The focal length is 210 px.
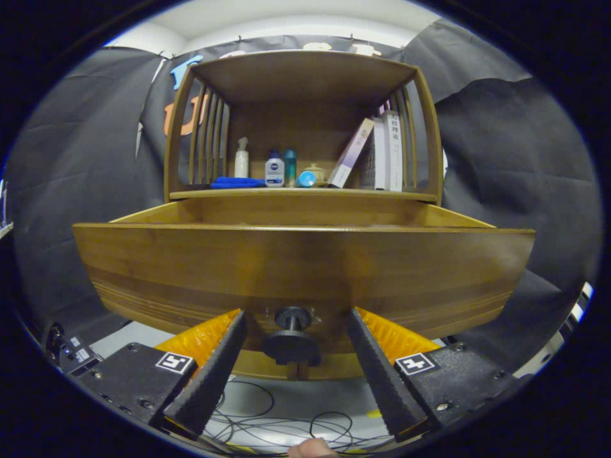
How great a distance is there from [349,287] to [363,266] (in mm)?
21

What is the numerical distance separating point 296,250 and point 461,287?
16.5 cm

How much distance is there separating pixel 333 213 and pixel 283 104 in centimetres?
52.3

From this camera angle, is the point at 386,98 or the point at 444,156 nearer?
the point at 386,98

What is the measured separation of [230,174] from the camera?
2.149 feet

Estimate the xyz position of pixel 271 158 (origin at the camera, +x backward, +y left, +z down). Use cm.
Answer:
(-61.3, 10.8, -26.0)

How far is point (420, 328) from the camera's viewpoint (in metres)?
0.159

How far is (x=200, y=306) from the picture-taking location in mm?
148

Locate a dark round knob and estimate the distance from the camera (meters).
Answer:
(291, 340), 0.110 meters

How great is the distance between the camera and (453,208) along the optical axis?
2.707ft

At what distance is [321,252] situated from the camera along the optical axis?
5.24 inches

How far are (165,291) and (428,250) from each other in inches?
8.80

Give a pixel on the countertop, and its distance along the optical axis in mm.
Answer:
(245, 193), 357 mm

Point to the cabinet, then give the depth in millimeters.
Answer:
(303, 127), 626 millimeters

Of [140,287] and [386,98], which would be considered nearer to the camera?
[140,287]

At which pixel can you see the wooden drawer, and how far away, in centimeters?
(303, 268), 13.6 centimeters

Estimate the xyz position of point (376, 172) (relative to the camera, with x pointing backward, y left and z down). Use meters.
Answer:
(-0.514, -0.193, -0.178)

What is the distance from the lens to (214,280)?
140mm

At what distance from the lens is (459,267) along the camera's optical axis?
0.139m

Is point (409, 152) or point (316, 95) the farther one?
point (316, 95)

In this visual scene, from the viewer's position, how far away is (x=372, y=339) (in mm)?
96
